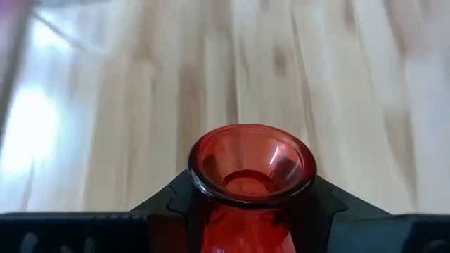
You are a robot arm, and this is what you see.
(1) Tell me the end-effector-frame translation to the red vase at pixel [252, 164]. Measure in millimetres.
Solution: right by 1 mm, up by 7 mm, back by 9 mm
